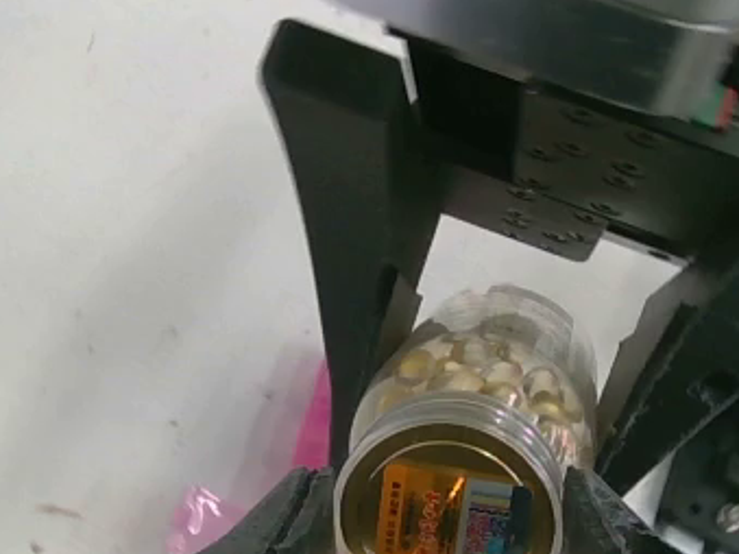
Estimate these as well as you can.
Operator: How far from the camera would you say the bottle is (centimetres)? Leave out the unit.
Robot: 14.4
